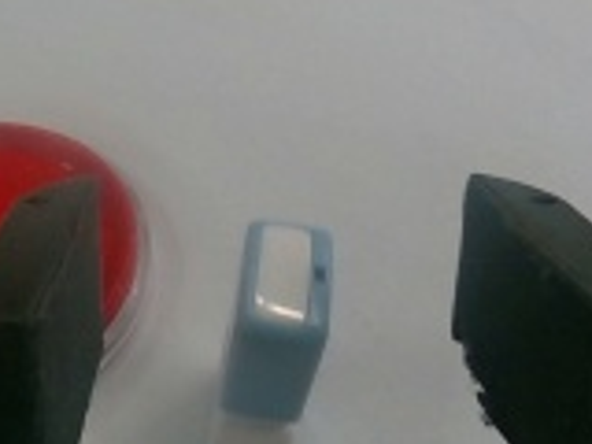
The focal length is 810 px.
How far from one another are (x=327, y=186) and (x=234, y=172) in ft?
0.08

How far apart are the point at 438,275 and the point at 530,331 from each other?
4.68 inches

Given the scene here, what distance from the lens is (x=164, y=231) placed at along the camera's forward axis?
20.4 centimetres

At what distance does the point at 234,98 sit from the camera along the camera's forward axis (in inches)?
9.34

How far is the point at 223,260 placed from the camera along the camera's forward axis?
0.659 feet

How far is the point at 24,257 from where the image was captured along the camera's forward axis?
0.08 meters

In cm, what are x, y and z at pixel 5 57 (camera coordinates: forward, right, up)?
(23.7, -8.9, 5.0)

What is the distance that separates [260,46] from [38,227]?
0.576ft

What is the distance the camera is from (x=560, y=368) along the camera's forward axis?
0.08 metres

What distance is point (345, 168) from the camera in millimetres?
225

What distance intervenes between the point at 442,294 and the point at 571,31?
12.1cm

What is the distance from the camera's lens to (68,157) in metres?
0.20

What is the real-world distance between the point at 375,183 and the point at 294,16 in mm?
73

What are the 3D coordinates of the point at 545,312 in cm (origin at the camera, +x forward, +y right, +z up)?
(8.5, 2.5, -0.9)

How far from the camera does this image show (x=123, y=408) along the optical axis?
0.17 m

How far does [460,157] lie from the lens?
0.762 ft

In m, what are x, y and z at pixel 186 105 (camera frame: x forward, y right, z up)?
(0.233, -0.032, 0.034)
